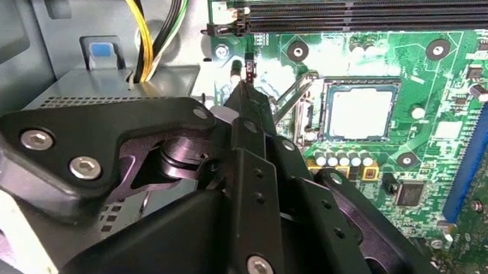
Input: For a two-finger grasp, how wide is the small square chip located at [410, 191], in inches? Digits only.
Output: 0.6
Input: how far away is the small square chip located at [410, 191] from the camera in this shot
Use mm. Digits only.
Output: 233
